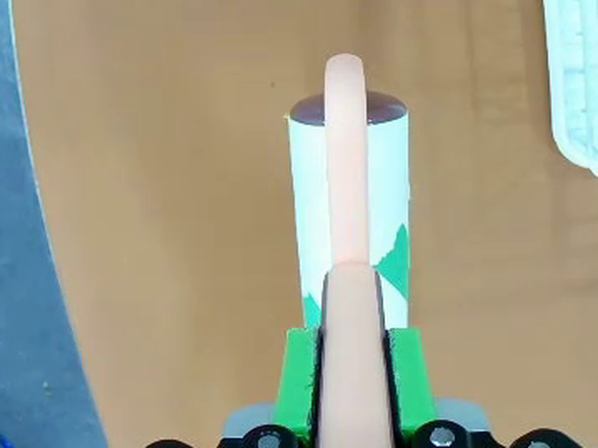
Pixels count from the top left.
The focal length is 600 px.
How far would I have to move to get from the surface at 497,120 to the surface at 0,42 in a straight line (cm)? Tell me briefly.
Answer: Close to 117.7 cm.
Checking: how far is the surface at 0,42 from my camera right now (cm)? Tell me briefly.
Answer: 119.7 cm or so.
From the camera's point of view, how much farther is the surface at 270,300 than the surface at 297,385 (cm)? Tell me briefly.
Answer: Roughly 33.5 cm.
